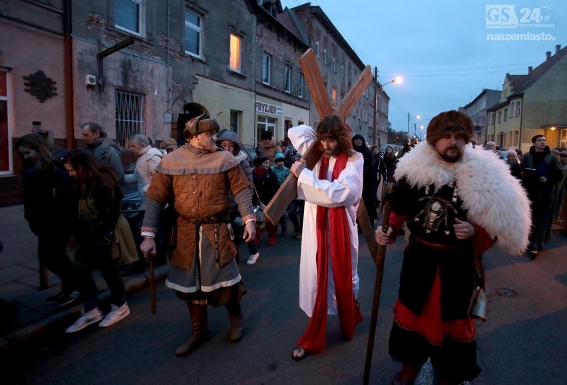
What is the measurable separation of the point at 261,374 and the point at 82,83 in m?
9.55

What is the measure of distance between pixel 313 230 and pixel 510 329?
7.47ft

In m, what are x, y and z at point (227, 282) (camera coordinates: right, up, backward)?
(-0.47, -0.75, -3.25)

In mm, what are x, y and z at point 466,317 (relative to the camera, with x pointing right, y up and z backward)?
(1119, -766, -2377)

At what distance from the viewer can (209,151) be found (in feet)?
10.6

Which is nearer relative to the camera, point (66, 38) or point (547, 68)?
point (66, 38)

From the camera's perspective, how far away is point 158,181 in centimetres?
321

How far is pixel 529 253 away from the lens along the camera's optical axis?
6.56 m

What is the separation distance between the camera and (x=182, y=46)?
13805mm

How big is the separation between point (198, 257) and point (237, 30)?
15.8 m

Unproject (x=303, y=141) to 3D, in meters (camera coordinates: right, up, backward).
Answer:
(0.17, 0.44, -3.33)

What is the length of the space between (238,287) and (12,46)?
8419 mm

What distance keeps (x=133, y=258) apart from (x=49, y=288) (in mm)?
1418

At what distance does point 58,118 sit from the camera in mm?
9555

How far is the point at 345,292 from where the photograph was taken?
3303 millimetres

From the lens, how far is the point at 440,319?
2406 mm

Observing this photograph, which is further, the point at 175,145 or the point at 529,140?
the point at 529,140

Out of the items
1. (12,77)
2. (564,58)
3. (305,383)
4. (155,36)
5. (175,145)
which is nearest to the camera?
(305,383)

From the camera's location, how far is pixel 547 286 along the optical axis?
503 cm

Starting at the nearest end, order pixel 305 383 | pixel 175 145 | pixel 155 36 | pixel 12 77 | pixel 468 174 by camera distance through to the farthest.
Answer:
1. pixel 468 174
2. pixel 305 383
3. pixel 175 145
4. pixel 12 77
5. pixel 155 36

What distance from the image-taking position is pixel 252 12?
59.2 feet

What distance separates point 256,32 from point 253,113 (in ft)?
12.6

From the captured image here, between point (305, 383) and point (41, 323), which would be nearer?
point (305, 383)
